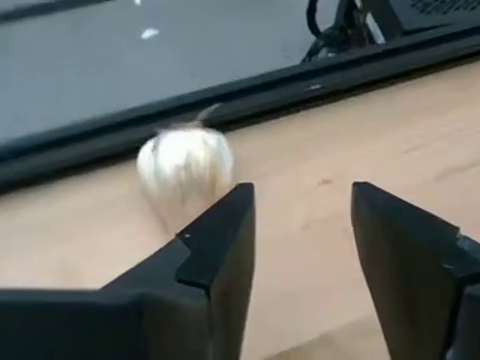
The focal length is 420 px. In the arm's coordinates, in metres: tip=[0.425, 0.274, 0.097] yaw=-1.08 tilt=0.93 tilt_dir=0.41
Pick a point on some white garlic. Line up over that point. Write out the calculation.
White garlic: pixel (185, 164)
Going straight down, the gripper lands at: (265, 290)
Gap right in the image ~ -0.037 m
Gap up in the image ~ 0.040 m
Image right, in the arm's axes = (cos(yaw), sin(yaw)) = (cos(-1.08), sin(-1.08)) = (0.471, -0.882)
Image up, in the arm's axes = (-sin(yaw), cos(yaw)) = (0.882, 0.471)
Move = gap right * image right + gap up * image up = -0.037 * (0.471, -0.882) + 0.040 * (0.882, 0.471) = (0.018, 0.051) m
New position = tip + move = (0.425, 0.274) + (0.018, 0.051) = (0.443, 0.325) m
Distance to move = sqrt(0.018**2 + 0.051**2) = 0.054 m
Already lined up (within 0.02 m)? 0.054 >= 0.02, so no
